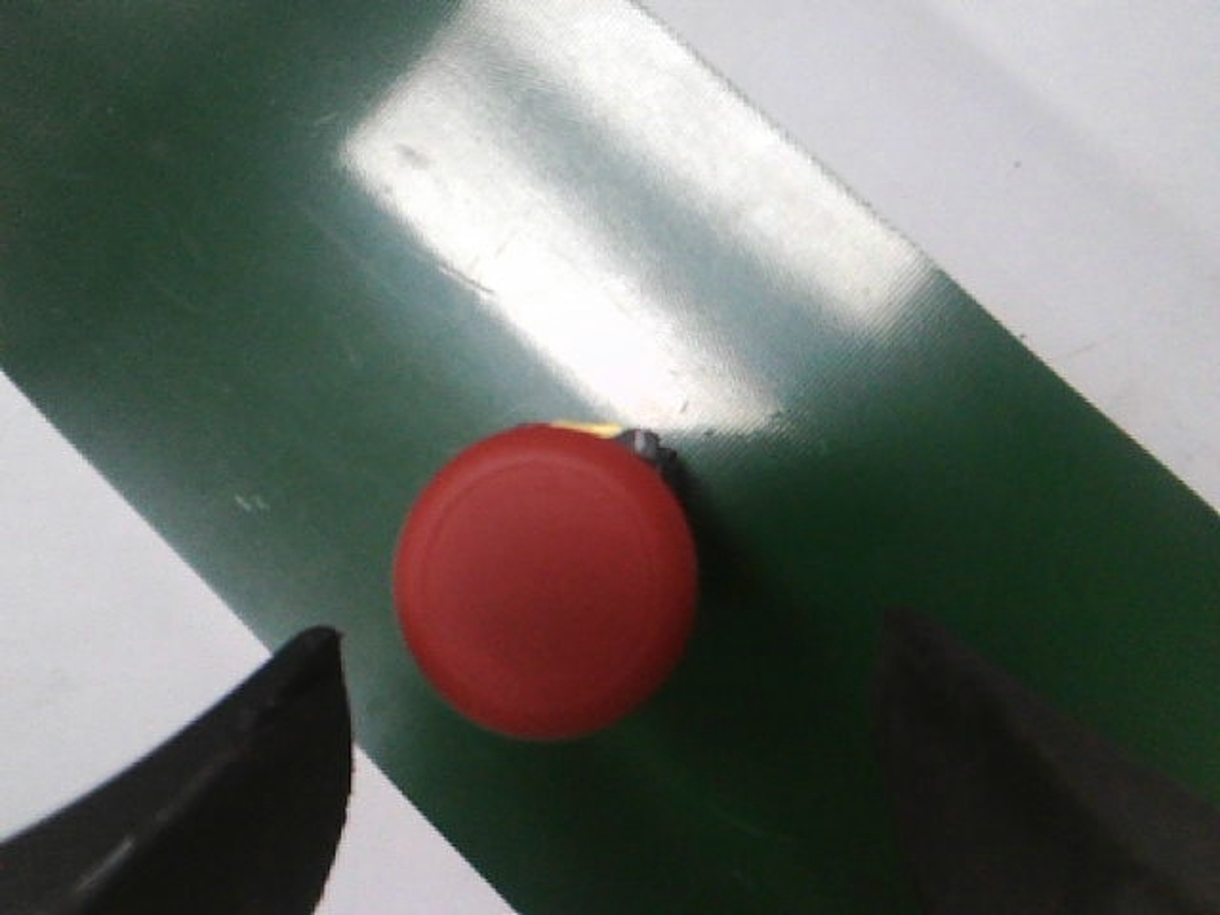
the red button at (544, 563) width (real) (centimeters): 4
